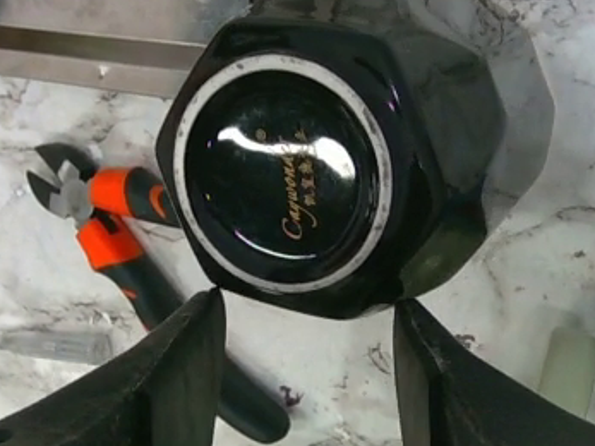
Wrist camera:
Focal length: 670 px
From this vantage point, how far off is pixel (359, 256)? Estimated at 116 millimetres.
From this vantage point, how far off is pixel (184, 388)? Estimated at 116 millimetres.
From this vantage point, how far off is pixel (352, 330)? Estimated at 260 millimetres.
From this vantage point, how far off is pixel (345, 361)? Estimated at 265 millimetres.
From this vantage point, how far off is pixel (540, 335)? Estimated at 228 millimetres.
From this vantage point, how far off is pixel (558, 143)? Estimated at 211 millimetres.
